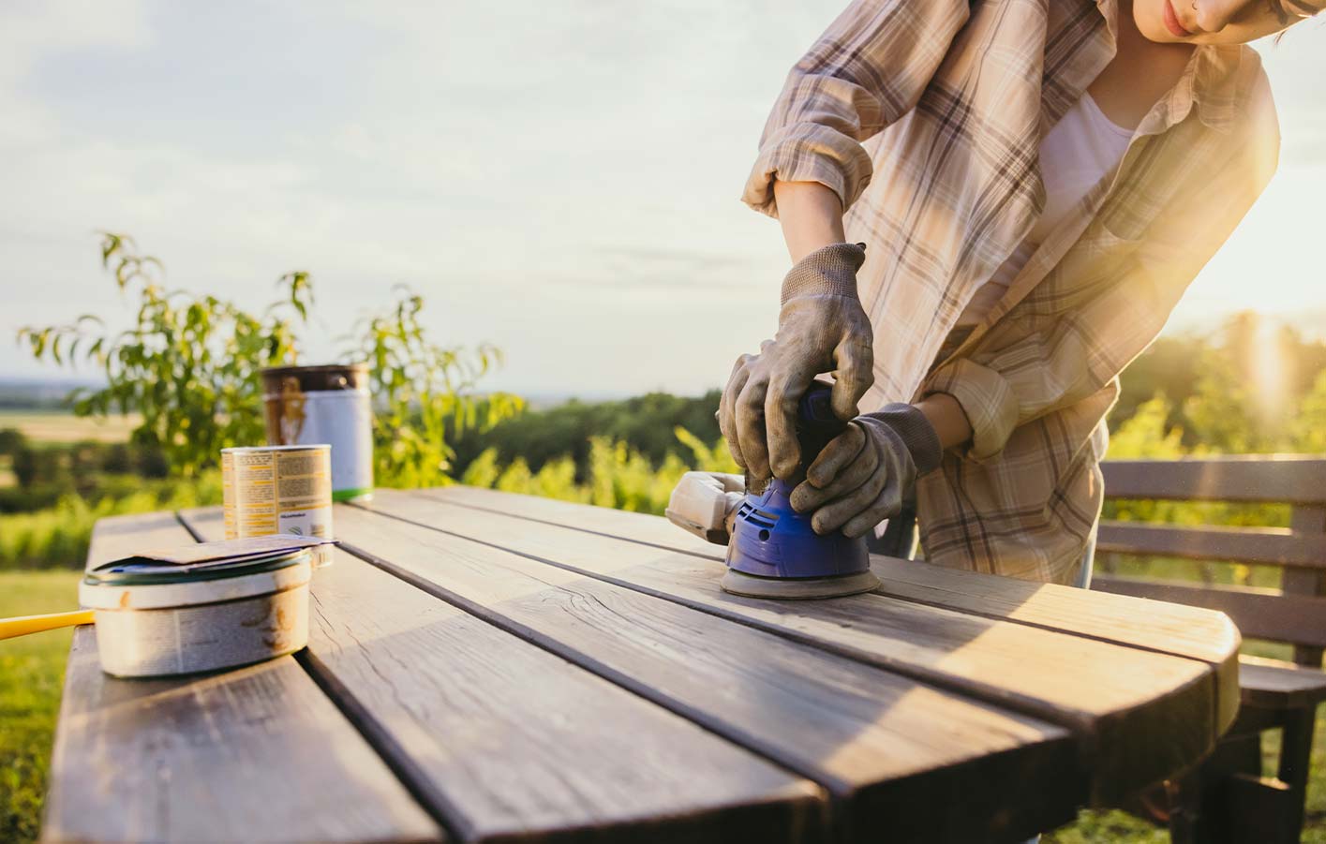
Tip to tip, the paint can near (198, 613) measures about 13.6 cm.
The span of the metal paint can lid near (192, 581) along its longest direction is 15.1 cm.
The true width of the leather work glove near (798, 361) is 9.5 cm.
